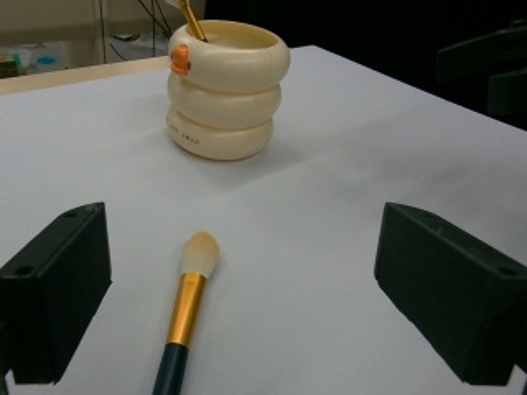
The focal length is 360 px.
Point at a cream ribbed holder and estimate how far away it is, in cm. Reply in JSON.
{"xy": [229, 69], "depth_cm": 26.8}
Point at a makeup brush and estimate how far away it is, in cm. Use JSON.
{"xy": [200, 254], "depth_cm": 22.6}
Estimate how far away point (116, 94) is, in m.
0.42
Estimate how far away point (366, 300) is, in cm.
22.9
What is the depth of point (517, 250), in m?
0.28
